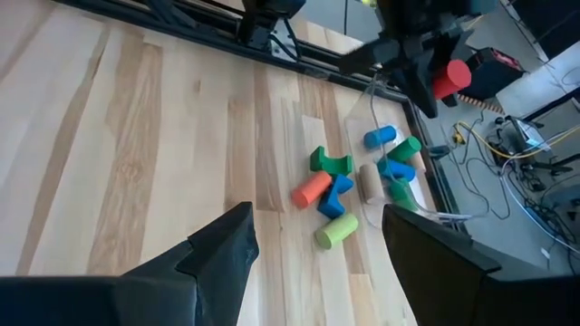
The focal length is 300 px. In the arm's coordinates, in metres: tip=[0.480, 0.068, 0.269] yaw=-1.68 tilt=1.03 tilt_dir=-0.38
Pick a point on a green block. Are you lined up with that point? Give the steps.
Green block: at (335, 166)
Where the gripper would land, going straight down: (199, 315)
Offset right in the image: about 0.169 m
Offset up in the image: about 0.223 m
Image right, in the arm's axes = (cos(yaw), sin(yaw)) = (cos(-1.68), sin(-1.68)) = (-0.109, -0.994)
Image up, in the arm's axes = (-sin(yaw), cos(yaw)) = (0.994, -0.109)
Move = offset right * image right + offset up * image up = 0.169 * (-0.109, -0.994) + 0.223 * (0.994, -0.109) = (0.203, -0.192) m
Target = tip + move = (0.480, 0.068) + (0.203, -0.192) = (0.683, -0.124) m
Length of the move = sqrt(0.203^2 + (-0.192)^2) = 0.279 m
Lined up (within 0.02 m)? 0.279 >= 0.02, so no
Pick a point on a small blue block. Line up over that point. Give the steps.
Small blue block: at (331, 207)
Where the gripper would land, going straight down: (199, 315)
Offset right in the image: about 0.153 m
Offset up in the image: about 0.146 m
Image right, in the arm's axes = (cos(yaw), sin(yaw)) = (cos(-1.68), sin(-1.68)) = (-0.109, -0.994)
Image up, in the arm's axes = (-sin(yaw), cos(yaw)) = (0.994, -0.109)
Move = offset right * image right + offset up * image up = 0.153 * (-0.109, -0.994) + 0.146 * (0.994, -0.109) = (0.128, -0.168) m
Target = tip + move = (0.480, 0.068) + (0.128, -0.168) = (0.608, -0.100) m
Length of the move = sqrt(0.128^2 + (-0.168)^2) = 0.211 m
Lined up to begin with (within 0.02 m)? 0.211 >= 0.02, so no
